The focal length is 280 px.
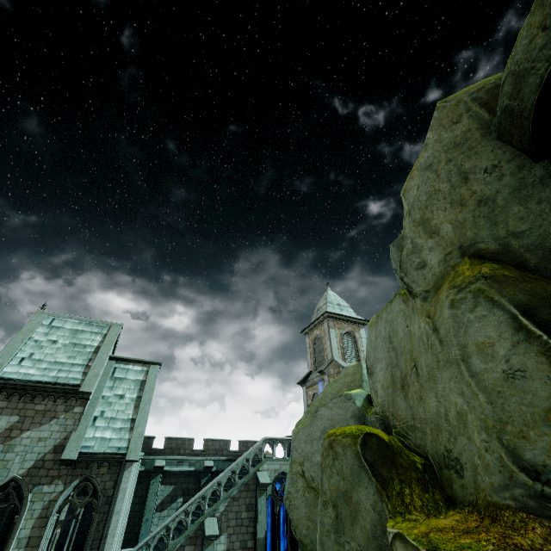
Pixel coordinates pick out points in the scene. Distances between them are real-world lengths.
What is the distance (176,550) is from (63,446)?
8367 mm

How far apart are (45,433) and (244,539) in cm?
1291

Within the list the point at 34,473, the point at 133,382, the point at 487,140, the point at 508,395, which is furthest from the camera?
the point at 133,382

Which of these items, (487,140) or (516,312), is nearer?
(516,312)

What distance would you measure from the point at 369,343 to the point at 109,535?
17.0 meters

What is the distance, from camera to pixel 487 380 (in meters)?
2.65

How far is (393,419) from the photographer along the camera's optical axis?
454 centimetres

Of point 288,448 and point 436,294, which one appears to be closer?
point 436,294

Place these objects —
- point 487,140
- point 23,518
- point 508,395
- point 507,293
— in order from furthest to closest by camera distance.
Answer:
point 23,518 → point 487,140 → point 507,293 → point 508,395

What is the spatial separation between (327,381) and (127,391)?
16456mm

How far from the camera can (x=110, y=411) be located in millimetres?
17188

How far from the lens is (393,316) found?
17.1ft

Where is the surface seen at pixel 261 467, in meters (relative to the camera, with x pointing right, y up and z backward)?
(-0.96, -13.06, -18.70)

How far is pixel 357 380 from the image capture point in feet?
38.0

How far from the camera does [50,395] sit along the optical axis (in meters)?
15.9

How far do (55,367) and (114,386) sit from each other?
3681 mm

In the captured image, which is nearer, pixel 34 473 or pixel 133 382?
pixel 34 473

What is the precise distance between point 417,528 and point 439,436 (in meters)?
1.16

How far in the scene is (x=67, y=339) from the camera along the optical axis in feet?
61.4

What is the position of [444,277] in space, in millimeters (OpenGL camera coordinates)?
(2403, -31, -3914)

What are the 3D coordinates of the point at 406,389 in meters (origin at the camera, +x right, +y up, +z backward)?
(2.04, -1.77, -4.29)

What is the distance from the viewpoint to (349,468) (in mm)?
3531

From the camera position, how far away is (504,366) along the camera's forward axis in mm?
2553
